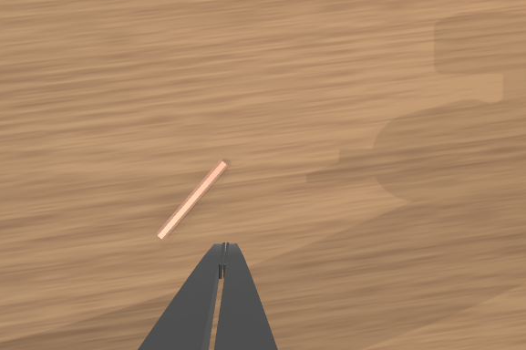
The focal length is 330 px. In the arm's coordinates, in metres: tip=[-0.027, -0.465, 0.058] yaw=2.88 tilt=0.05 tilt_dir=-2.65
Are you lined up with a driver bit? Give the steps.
Driver bit: pixel (191, 200)
Going straight down, the gripper lands at: (228, 200)
Error right in the image ≈ -0.031 m
Error up in the image ≈ 0.002 m
Image right, in the arm's axes = (cos(yaw), sin(yaw)) = (cos(2.88), sin(2.88)) = (-0.966, 0.259)
Image up, in the arm's axes = (-sin(yaw), cos(yaw)) = (-0.259, -0.966)
Move = error right × image right + error up × image up = -0.031 × (-0.966, 0.259) + 0.002 × (-0.259, -0.966) = (0.029, -0.010) m
Goal = tip + move = (-0.027, -0.465) + (0.029, -0.010) = (0.002, -0.475) m
Length of the move = √(0.029² + (-0.010)²) = 0.031 m
Lined up (within 0.02 m)? 0.031 ≥ 0.02, so no
